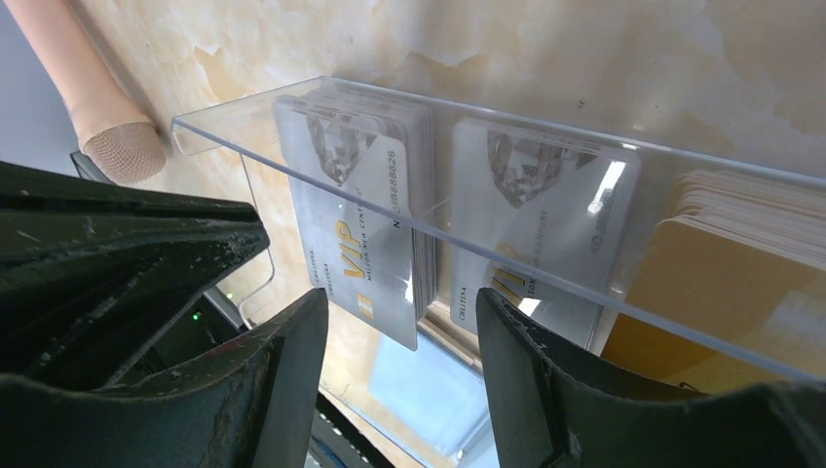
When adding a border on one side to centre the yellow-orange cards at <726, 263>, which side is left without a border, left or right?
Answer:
Left
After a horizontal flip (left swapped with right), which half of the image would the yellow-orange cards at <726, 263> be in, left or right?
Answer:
Left
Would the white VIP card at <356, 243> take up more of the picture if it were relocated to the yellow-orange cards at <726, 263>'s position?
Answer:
Yes
